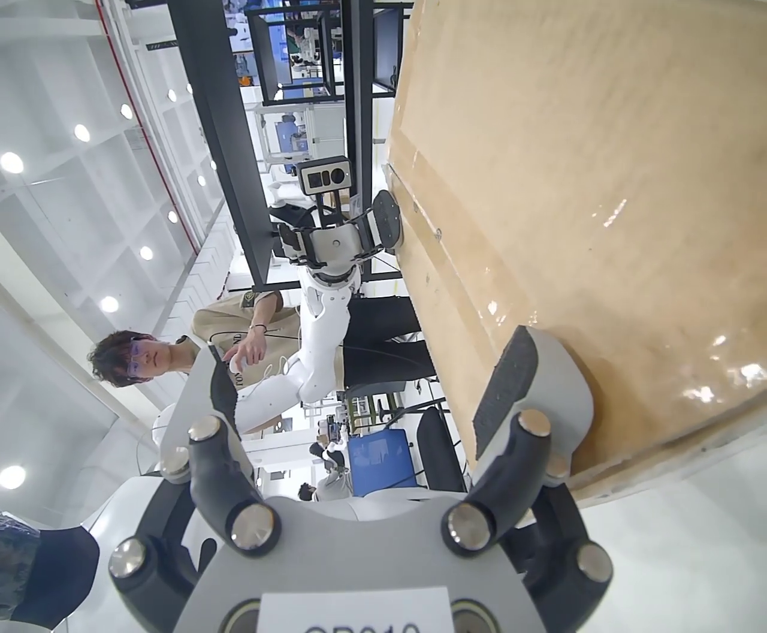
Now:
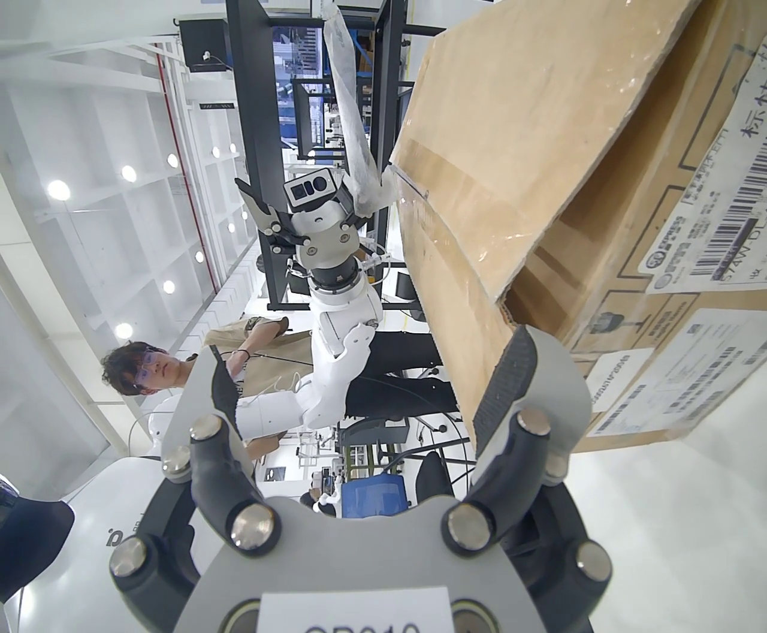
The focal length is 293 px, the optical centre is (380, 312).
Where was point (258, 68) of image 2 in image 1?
[202, 10]
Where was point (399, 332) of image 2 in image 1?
[391, 297]
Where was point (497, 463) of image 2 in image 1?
on the gripper
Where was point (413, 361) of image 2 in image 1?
[404, 327]
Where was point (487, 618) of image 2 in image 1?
on the gripper
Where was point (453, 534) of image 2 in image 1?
on the gripper
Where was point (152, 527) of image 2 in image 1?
on the gripper
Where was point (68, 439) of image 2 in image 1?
[75, 415]
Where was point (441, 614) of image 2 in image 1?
on the gripper
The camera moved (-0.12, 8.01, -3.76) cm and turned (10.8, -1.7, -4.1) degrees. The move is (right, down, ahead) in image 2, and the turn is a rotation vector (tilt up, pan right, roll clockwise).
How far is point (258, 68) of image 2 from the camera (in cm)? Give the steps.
Same point in image 1: (202, 10)
Lens distortion: too large to triangulate
Estimated depth ≈ 68.2 cm
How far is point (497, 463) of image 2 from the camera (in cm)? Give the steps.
Same point in image 1: it moves with the camera, so can't triangulate
Estimated depth ≈ 6.6 cm
